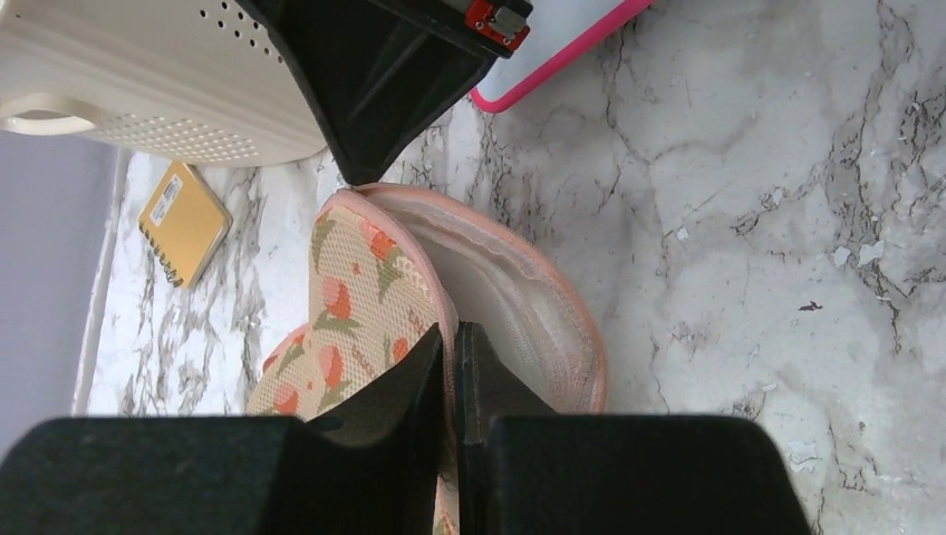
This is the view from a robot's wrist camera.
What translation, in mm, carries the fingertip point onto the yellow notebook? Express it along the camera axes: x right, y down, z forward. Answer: (-256, -69, 284)
